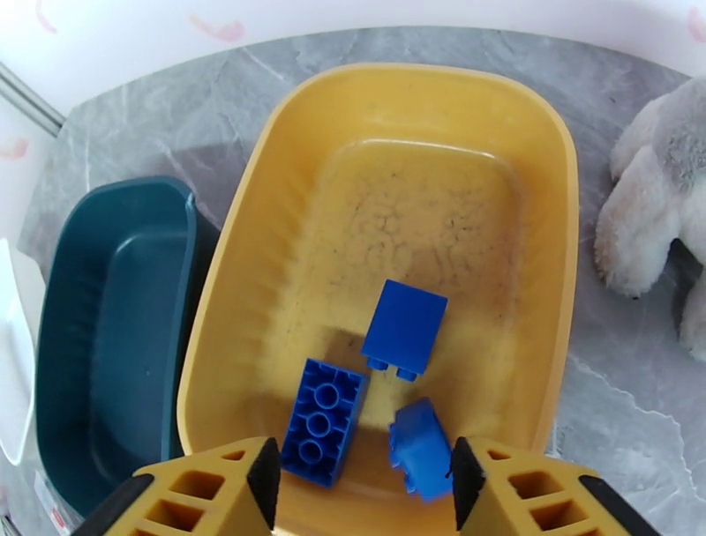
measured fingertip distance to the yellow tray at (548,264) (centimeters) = 12.4
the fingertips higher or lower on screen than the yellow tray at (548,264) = lower
